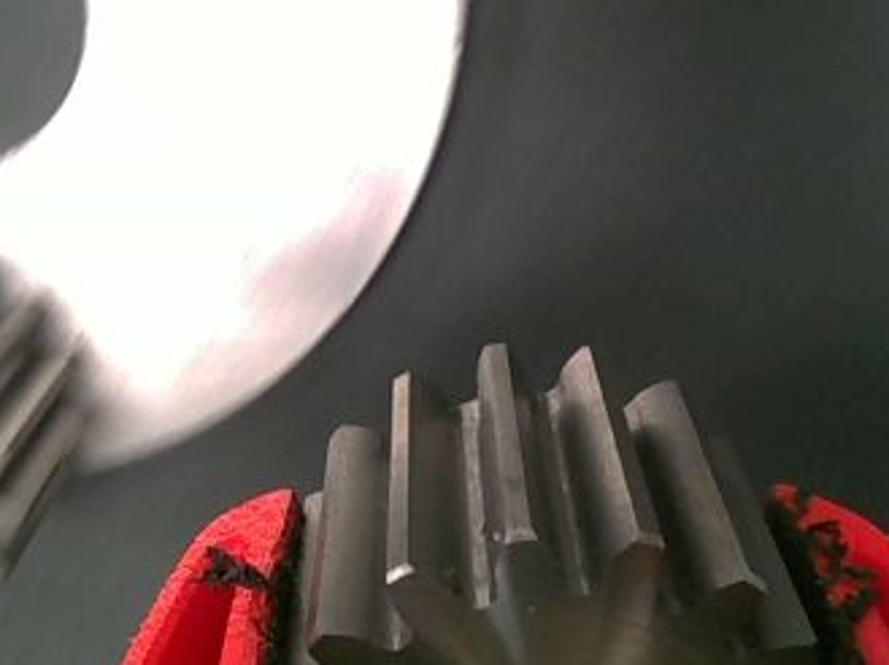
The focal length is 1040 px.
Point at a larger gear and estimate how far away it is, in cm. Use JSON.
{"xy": [552, 639], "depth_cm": 7.6}
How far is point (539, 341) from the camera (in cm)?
14.9
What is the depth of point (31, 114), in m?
0.14
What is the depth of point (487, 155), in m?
0.14
